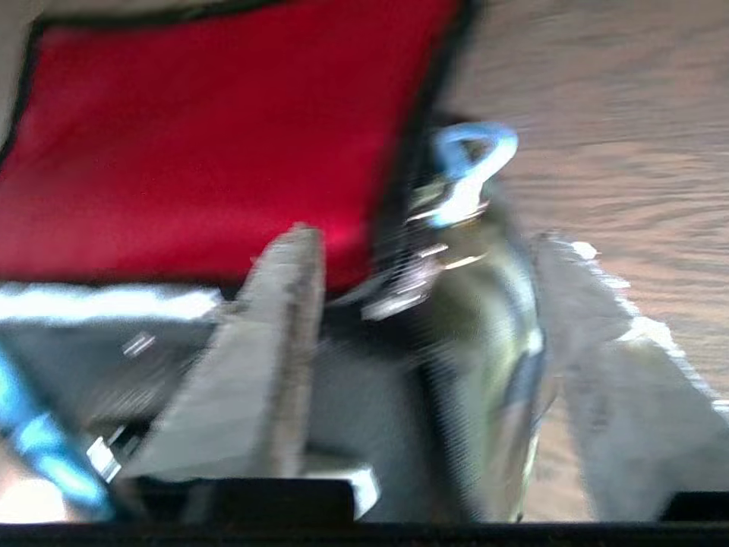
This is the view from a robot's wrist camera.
(1) Determine whether the spot at (676, 122) or the spot at (663, 276) is closer to the camera. Format: JSON
Solution: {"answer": "spot at (676, 122)"}
(2) How far apart, point to point, are the spot at (712, 188) and the spot at (685, 279), in cm? Format: JSON
Solution: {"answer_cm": 5.3}
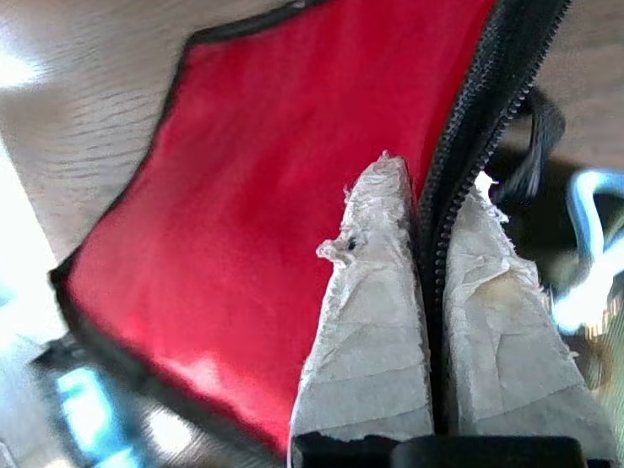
(3) Determine whether the spot at (295, 54) or the white clip at (619, 232) is closer to the camera. Format: JSON
Solution: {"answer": "white clip at (619, 232)"}
(4) How far apart, point to point, are the white clip at (619, 232) and the spot at (116, 81), in cm? Format: JSON
Solution: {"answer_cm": 42.7}
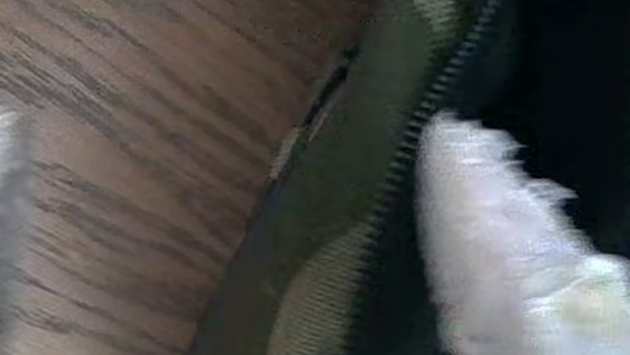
(5) How far apart, point to point, are the spot at (226, 116) and the spot at (43, 151), in cm? Format: JSON
Solution: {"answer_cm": 4.3}
